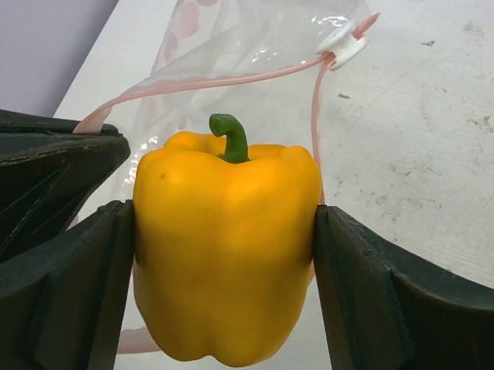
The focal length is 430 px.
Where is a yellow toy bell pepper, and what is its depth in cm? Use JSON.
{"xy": [225, 197], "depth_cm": 12.7}
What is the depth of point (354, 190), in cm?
38.0
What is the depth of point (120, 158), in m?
0.19
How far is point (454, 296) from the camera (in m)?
0.07
